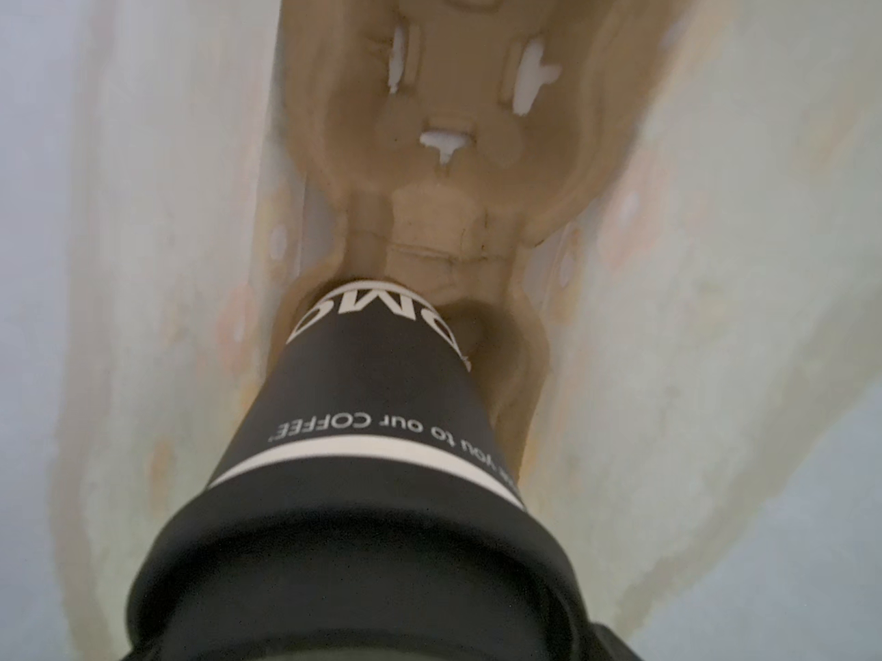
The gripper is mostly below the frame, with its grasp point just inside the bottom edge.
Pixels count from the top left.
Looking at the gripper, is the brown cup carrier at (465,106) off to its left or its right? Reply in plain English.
Compared with the jaws, the brown cup carrier at (465,106) is off to the right.
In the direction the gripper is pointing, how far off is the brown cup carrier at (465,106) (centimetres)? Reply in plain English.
In the pointing direction, the distance still to close between the jaws and the brown cup carrier at (465,106) is 14.7 cm.
